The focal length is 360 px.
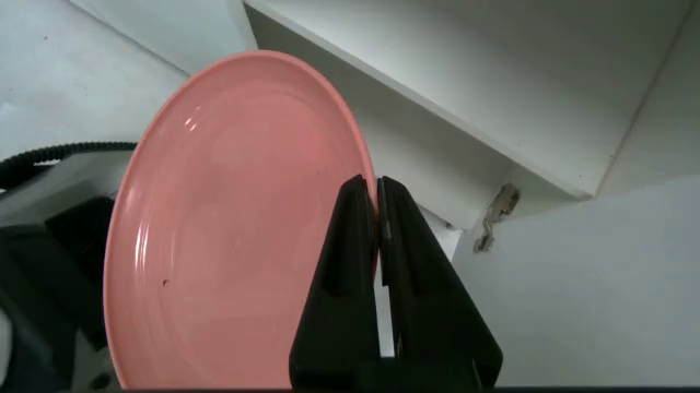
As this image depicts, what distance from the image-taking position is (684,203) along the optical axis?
0.642ft

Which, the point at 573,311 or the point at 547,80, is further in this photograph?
the point at 547,80

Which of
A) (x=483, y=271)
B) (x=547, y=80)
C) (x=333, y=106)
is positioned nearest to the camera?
(x=333, y=106)

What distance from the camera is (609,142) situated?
0.294 m

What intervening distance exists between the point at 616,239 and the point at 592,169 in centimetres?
7.8

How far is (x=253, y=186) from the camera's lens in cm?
17.1

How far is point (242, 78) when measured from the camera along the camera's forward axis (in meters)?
0.167

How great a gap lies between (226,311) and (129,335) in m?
0.053

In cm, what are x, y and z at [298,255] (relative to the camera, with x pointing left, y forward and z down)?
(2.2, 15.6, 2.5)

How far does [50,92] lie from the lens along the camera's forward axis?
28.23 inches

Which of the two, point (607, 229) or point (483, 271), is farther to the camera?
point (483, 271)

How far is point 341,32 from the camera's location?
314 millimetres

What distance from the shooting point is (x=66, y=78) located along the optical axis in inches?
28.34

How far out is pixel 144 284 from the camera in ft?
0.608

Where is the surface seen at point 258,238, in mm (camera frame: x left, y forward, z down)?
(42, 168, 19)

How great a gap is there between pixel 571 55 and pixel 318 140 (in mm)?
278

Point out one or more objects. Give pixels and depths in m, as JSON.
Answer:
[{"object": "plate", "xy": [229, 218], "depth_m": 0.178}]

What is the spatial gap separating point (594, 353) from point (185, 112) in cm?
26.8
